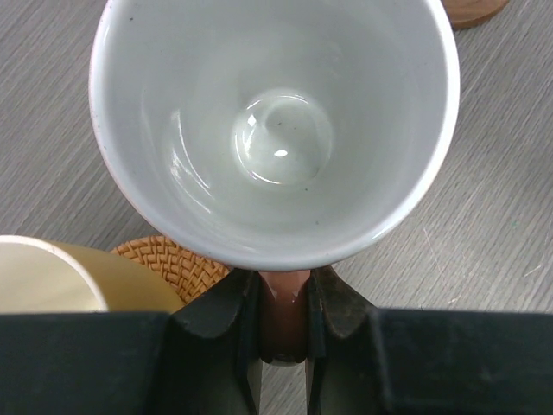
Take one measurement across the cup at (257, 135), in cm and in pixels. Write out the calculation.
Actual size ≈ 7.7 cm
Opposite edges: (96, 135), (451, 135)
Size in pixels = 451 - 96 = 355 px
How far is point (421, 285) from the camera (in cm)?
21.1
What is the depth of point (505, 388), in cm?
3.0
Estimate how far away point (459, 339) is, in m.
0.03
